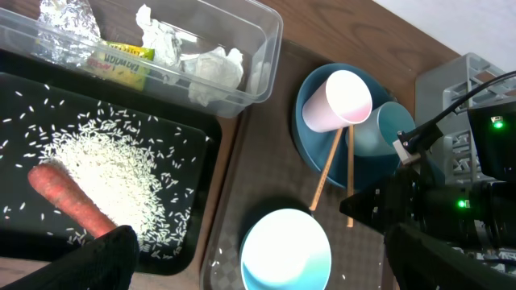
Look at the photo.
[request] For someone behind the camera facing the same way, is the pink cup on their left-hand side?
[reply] no
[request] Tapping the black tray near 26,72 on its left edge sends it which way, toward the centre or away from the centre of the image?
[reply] toward the centre
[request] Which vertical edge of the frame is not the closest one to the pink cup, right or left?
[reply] left
